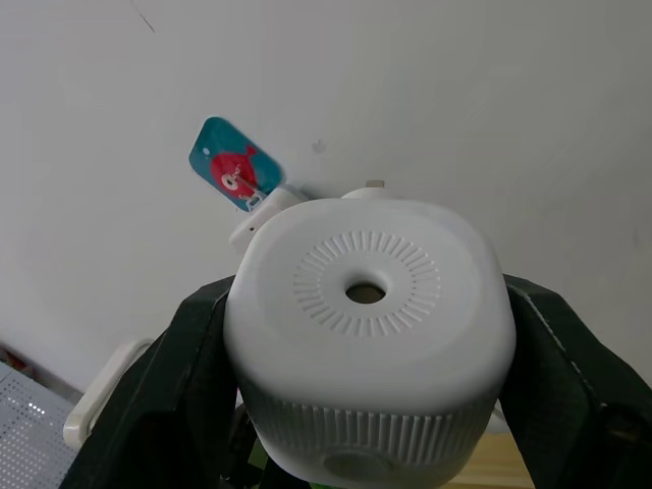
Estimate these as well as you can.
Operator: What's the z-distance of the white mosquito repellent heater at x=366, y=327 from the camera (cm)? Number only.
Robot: 7
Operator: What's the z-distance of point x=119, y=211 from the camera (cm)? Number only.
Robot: 49
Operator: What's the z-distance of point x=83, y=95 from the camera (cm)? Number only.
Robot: 37
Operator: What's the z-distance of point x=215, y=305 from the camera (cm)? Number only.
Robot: 8
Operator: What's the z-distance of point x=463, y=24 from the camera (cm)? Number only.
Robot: 22
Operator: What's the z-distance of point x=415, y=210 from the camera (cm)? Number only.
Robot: 10
